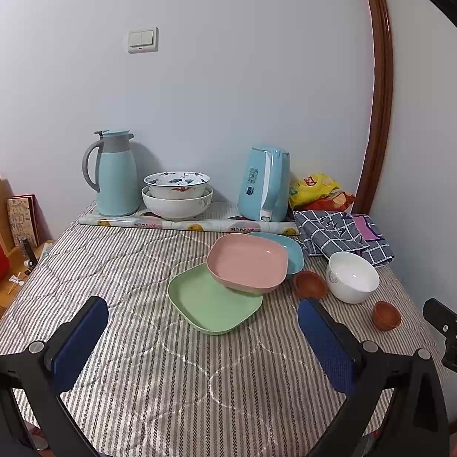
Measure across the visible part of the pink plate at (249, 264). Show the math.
True size ≈ 14.4 cm
Edge pixels: (208, 254), (286, 272)
Size in the image = √((286 − 208)² + (272 − 254)²) = 80 px
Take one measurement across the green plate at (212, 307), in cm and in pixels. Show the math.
True size ≈ 14.2 cm
Edge pixels: (171, 280), (244, 320)
Size in the image = √((244 − 171)² + (320 − 280)²) = 83 px
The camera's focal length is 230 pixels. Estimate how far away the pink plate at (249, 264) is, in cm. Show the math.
Depth = focal length × true size ÷ size in the image = 230 × 14.4 ÷ 80 = 41.4 cm
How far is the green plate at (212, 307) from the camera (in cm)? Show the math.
Depth = focal length × true size ÷ size in the image = 230 × 14.2 ÷ 83 = 39.3 cm
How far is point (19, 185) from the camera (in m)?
0.677
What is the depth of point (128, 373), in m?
0.260
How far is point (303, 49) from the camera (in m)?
0.480
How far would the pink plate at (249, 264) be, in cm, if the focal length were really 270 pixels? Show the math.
Depth = focal length × true size ÷ size in the image = 270 × 14.4 ÷ 80 = 48.6 cm
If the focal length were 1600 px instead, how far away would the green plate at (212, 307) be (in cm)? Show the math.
Depth = focal length × true size ÷ size in the image = 1600 × 14.2 ÷ 83 = 273.7 cm
